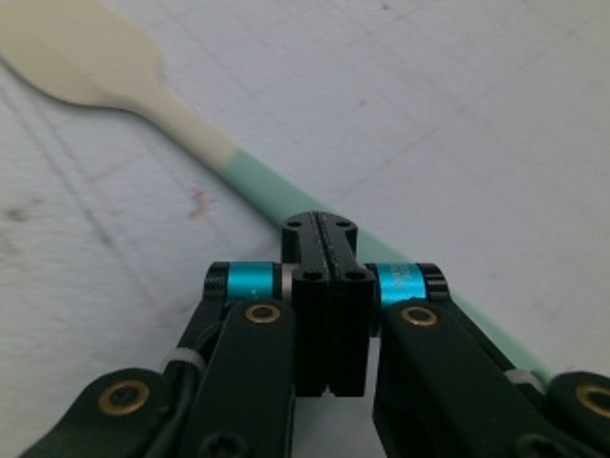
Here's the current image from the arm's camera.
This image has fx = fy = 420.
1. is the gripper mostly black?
yes, mostly black
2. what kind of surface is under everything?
it's a flat, whitish surface with some faint lines and marks on it.
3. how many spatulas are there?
just one
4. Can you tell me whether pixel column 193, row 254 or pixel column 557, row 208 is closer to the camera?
pixel column 193, row 254
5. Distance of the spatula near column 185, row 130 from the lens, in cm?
12.9
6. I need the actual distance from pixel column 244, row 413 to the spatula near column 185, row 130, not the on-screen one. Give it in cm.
10.1
